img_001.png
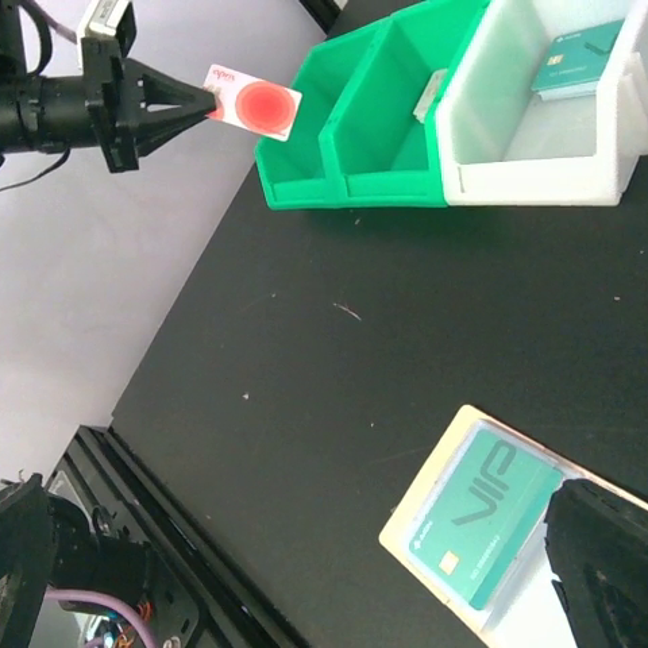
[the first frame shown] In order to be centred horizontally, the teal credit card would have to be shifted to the left.
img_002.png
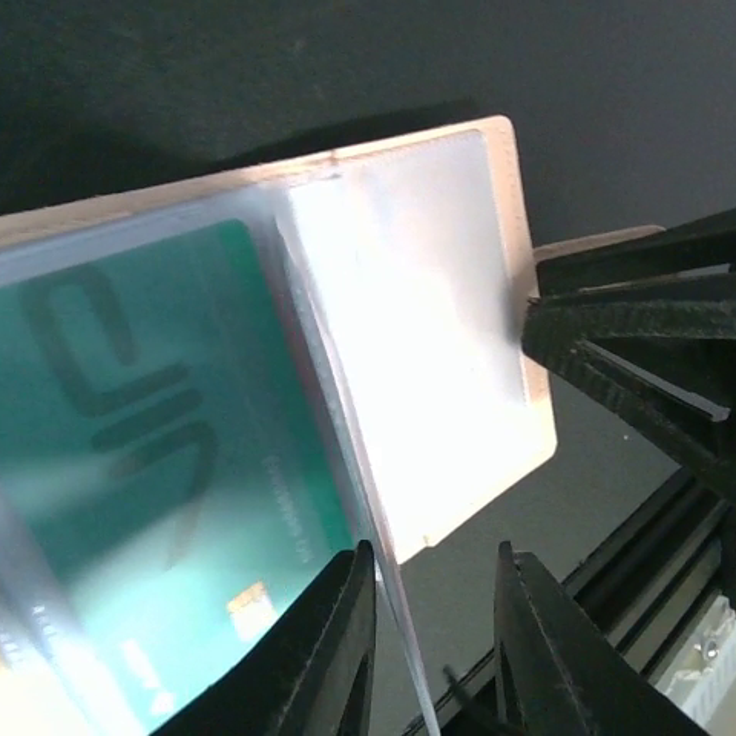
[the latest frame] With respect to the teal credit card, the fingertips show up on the right side of the frame.
